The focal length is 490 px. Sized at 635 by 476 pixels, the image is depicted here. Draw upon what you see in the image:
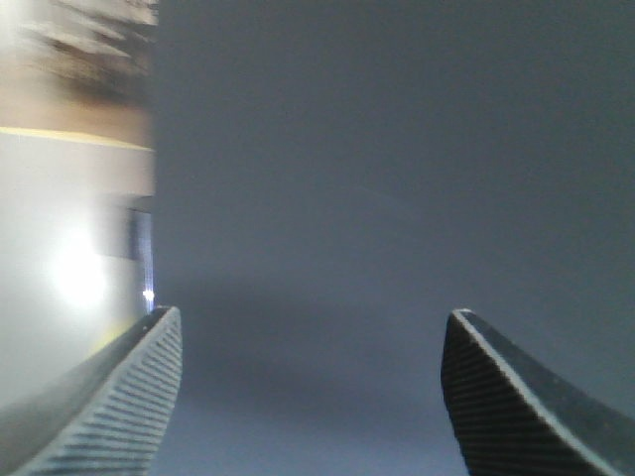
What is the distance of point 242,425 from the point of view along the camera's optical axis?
0.424 meters

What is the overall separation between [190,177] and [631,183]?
278 millimetres

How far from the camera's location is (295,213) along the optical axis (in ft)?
1.080

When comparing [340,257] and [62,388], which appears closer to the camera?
[62,388]

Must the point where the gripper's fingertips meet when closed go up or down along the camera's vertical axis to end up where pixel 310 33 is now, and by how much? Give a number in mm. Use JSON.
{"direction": "up", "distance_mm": 135}

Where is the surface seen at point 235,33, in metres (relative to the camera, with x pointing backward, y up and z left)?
(-0.274, 0.104, 0.045)

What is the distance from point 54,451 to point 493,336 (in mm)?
81

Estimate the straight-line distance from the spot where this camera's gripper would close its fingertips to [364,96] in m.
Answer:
0.204

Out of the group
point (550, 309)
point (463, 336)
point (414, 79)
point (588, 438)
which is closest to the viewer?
point (588, 438)

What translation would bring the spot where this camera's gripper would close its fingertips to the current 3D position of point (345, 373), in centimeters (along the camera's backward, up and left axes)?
(-27.5, -9.3, -2.3)

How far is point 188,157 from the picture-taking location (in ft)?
1.008

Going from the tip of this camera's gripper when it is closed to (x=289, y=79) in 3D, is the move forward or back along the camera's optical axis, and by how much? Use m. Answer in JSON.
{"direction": "forward", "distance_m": 0.167}

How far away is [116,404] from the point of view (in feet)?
0.271

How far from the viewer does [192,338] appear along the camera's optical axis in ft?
1.231

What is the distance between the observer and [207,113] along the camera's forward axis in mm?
295

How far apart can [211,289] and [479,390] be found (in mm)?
278

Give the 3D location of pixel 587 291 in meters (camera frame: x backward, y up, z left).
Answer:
(-0.339, -0.048, -0.185)

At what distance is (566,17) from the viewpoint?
0.890 feet

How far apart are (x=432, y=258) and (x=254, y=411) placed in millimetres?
201

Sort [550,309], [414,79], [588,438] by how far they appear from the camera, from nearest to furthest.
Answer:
[588,438], [414,79], [550,309]

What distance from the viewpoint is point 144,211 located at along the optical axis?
1.057 ft

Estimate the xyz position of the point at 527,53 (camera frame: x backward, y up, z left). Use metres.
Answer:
(-0.281, 0.096, -0.119)

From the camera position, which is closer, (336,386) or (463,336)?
(463,336)

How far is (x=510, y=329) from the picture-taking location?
1.241 ft

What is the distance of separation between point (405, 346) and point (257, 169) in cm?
18.4

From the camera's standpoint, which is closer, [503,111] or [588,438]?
[588,438]

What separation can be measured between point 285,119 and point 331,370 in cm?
20.7
